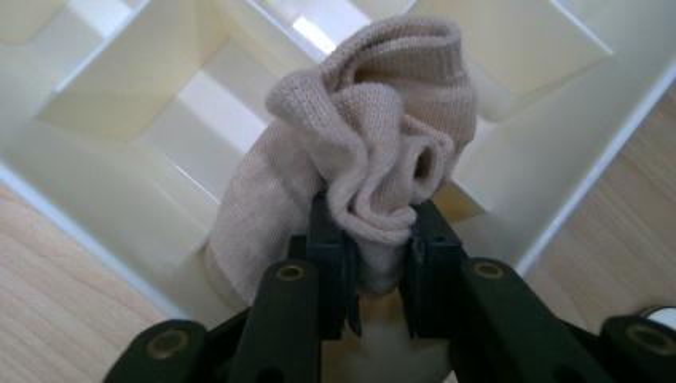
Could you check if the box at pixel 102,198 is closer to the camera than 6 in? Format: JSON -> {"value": true}
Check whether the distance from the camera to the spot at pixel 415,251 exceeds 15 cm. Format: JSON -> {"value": false}
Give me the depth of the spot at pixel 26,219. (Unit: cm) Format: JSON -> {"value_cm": 13.9}
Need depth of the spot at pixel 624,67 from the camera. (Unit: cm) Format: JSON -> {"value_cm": 9.6}
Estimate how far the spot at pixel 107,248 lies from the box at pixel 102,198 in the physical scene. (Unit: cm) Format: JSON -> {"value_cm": 2.3}
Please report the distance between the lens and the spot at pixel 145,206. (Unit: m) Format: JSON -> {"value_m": 0.103}
